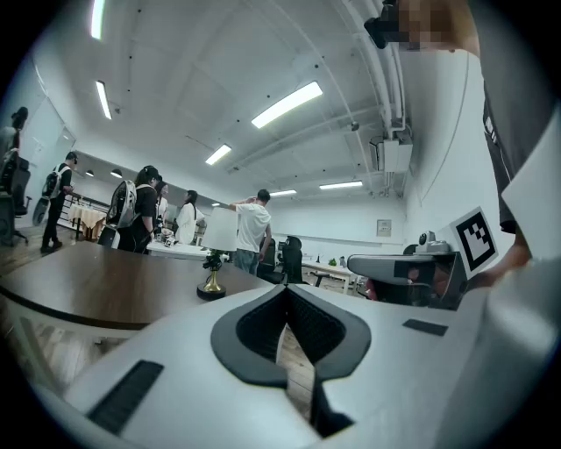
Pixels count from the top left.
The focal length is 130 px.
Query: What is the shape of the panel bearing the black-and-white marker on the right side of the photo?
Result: The panel is roughly square.
Query: Is the separation between the spot at column 365, row 153 and the camera under 200 cm?
Result: no
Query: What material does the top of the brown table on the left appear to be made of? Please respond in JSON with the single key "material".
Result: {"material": "wood"}
Query: What is the depth value of the table lamp near column 214, row 260? Use cm. No need to be exact.
Result: around 55 cm
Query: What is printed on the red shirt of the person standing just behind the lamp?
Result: The shirt is white, not red.
Query: Please identify which of the spot at column 314, row 231 and the spot at column 325, row 174 is nearest the camera.
Result: the spot at column 325, row 174
Query: Of the spot at column 290, row 231 and the spot at column 273, row 171, which is a longer way from the camera?
Result: the spot at column 290, row 231
